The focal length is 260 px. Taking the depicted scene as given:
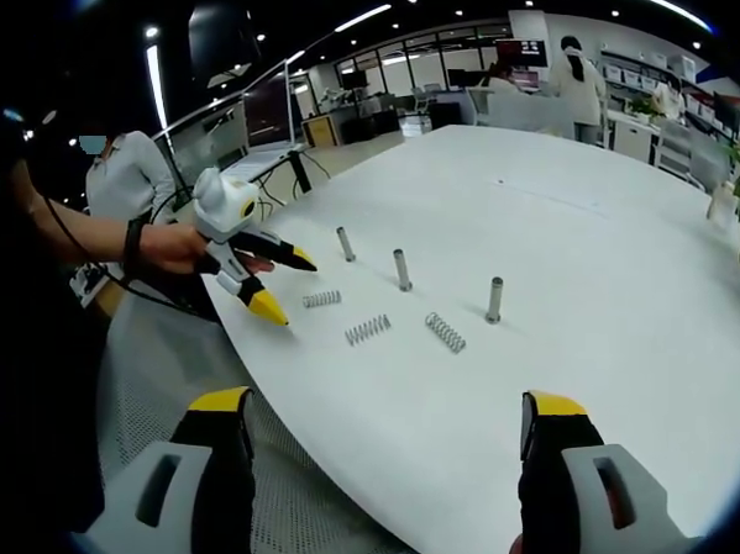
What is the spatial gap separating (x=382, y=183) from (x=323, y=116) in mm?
5039

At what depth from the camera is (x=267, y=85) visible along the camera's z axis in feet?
1.750

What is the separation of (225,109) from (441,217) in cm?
666.9

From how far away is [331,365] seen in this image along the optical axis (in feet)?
0.895

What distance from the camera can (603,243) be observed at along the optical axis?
287 mm

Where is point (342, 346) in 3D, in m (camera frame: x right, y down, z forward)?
(-0.031, 0.079, 0.290)

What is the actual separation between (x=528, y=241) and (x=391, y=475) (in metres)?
0.353

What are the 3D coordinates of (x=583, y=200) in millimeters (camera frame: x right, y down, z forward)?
(428, -159, 381)

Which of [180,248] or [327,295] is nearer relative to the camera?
[180,248]

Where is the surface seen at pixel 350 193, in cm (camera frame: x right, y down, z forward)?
(-5.1, -21.0, 63.1)

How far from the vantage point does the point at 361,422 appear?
0.708 ft

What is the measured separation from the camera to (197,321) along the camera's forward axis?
1.135ft

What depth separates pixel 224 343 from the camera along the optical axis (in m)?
0.353

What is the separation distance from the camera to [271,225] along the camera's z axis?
620mm

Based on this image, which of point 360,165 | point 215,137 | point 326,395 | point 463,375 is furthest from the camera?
point 215,137

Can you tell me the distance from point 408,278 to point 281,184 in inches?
152.24

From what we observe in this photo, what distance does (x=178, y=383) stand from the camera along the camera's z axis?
0.238m

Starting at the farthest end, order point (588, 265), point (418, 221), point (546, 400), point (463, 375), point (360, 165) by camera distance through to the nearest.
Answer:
point (360, 165)
point (418, 221)
point (588, 265)
point (463, 375)
point (546, 400)

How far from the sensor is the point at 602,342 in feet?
0.624

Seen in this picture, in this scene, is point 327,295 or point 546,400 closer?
point 546,400

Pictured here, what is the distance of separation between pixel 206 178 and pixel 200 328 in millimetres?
233

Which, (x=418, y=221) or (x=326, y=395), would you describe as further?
(x=418, y=221)

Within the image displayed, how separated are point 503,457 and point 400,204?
0.468 m
